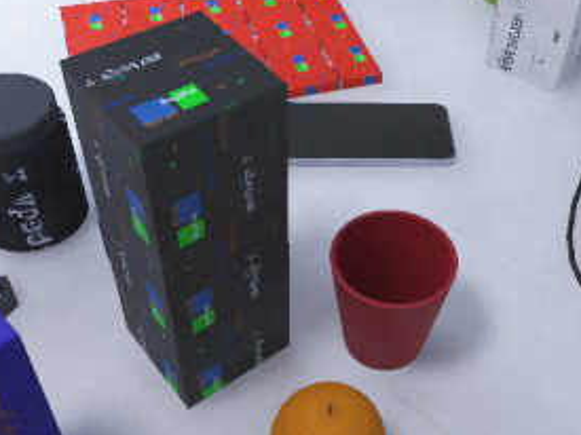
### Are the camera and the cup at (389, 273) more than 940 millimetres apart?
no

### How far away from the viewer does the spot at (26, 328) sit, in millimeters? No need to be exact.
503

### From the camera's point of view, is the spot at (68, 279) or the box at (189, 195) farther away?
spot at (68, 279)

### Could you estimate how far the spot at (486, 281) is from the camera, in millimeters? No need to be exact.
522

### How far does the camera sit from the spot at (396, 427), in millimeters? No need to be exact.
452

